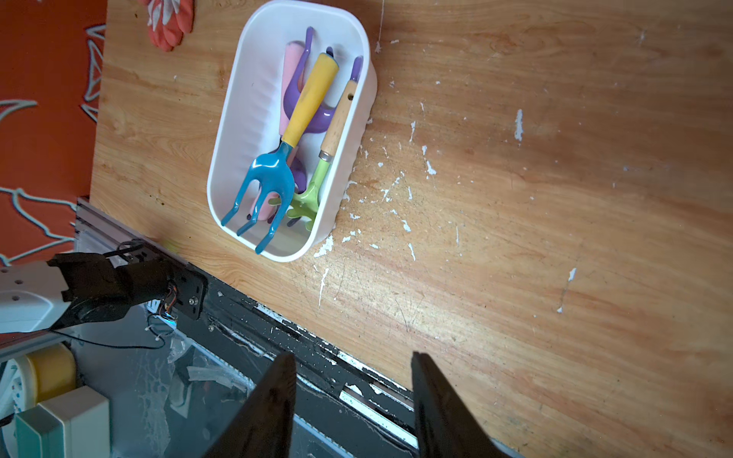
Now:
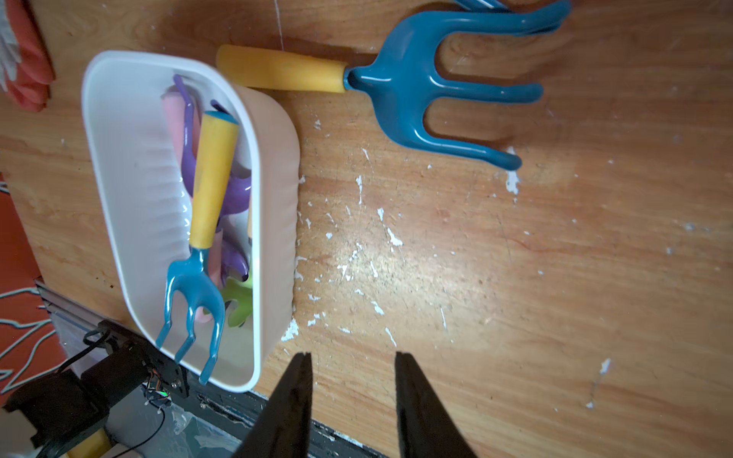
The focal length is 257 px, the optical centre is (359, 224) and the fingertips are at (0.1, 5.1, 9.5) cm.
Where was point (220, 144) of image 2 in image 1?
[326, 76]
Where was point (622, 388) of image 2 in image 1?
[583, 293]
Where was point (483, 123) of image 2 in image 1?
[504, 93]
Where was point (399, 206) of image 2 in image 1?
[439, 144]
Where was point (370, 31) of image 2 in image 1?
[441, 31]
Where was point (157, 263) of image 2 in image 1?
[237, 165]
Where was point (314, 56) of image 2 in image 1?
[401, 41]
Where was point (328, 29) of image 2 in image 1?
[414, 26]
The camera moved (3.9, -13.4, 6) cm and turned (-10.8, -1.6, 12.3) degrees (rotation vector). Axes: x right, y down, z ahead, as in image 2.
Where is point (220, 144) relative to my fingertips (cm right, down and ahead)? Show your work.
Match in image 1: (326, 76)
Lens distortion: small, but non-square pixels can throw off triangulation
Depth by eye: about 19.6 cm
Right of the camera: about -10.6 cm
Down from the camera: about -5.7 cm
Offset = (right, down, depth) - fingertips = (-10.6, -5.7, 19.6) - (0.1, 5.1, 9.5) = (-10.7, -10.8, 10.1) cm
Between the fingers? no
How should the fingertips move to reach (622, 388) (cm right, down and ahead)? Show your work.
Match in image 1: (583, 293)
Lens distortion: small
Without the rotation = (583, 293) rotated by (10.8, 1.6, -12.3) degrees = (597, 195)
Shift in y = 195 - 388 = -193 px
Pixels from centre = 195 - 224 = -29 px
Depth = (focal length * move down - pixels from centre * move ahead) / shift = (257 * (-13.4) - (-29) * 6) / (-193) = (-3443.8 - (-174)) / (-193) = -3269.8 / (-193) = 16.9 cm
Right of the camera: about 17.3 cm
Down from the camera: about 10.1 cm
Offset = (right, down, depth) - fingertips = (17.3, 10.1, 16.9) - (0.1, 5.1, 9.5) = (17.2, 5.0, 7.4) cm
Between the fingers? no
